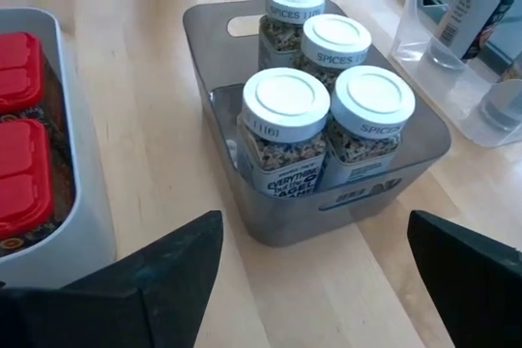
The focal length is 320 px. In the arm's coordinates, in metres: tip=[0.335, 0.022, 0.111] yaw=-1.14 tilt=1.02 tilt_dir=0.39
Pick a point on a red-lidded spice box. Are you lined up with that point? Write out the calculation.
Red-lidded spice box: at (20, 88)
Where the gripper would land if it went straight down: (287, 316)
Gap right in the picture ≈ -0.163 m
Gap up in the picture ≈ 0.097 m
Picture right, in the arm's axes = (cos(yaw), sin(yaw)) = (cos(-1.14), sin(-1.14)) = (0.418, -0.909)
Picture up, in the arm's axes = (-sin(yaw), cos(yaw)) = (0.909, 0.418)
Move = gap right × picture right + gap up × picture up = -0.163 × (0.418, -0.909) + 0.097 × (0.909, 0.418) = (0.020, 0.189) m
New position = tip + move = (0.335, 0.022) + (0.020, 0.189) = (0.355, 0.211) m
Length of the move = √(0.020² + 0.189²) = 0.190 m
Lined up (within 0.02 m)? 0.190 ≥ 0.02, so no
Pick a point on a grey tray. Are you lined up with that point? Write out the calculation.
Grey tray: at (284, 220)
Where the gripper would land if it went straight down: (287, 316)
Gap right in the picture ≈ -0.005 m
Gap up in the picture ≈ 0.043 m
Picture right, in the arm's axes = (cos(yaw), sin(yaw)) = (cos(-1.14), sin(-1.14)) = (0.418, -0.909)
Picture up, in the arm's axes = (-sin(yaw), cos(yaw)) = (0.909, 0.418)
Move = gap right × picture right + gap up × picture up = -0.005 × (0.418, -0.909) + 0.043 × (0.909, 0.418) = (0.037, 0.023) m
New position = tip + move = (0.335, 0.022) + (0.037, 0.023) = (0.372, 0.045) m
Length of the move = √(0.037² + 0.023²) = 0.044 m
Lined up (within 0.02 m)? 0.044 ≥ 0.02, so no
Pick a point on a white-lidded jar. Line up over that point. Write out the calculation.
White-lidded jar: at (282, 117)
Where the gripper would land if it went straight down: (287, 316)
Gap right in the picture ≈ -0.012 m
Gap up in the picture ≈ 0.066 m
Picture right, in the arm's axes = (cos(yaw), sin(yaw)) = (cos(-1.14), sin(-1.14)) = (0.418, -0.909)
Picture up, in the arm's axes = (-sin(yaw), cos(yaw)) = (0.909, 0.418)
Move = gap right × picture right + gap up × picture up = -0.012 × (0.418, -0.909) + 0.066 × (0.909, 0.418) = (0.055, 0.038) m
New position = tip + move = (0.335, 0.022) + (0.055, 0.038) = (0.390, 0.060) m
Length of the move = √(0.055² + 0.038²) = 0.067 m
Lined up already (within 0.02 m)? 0.067 ≥ 0.02, so no
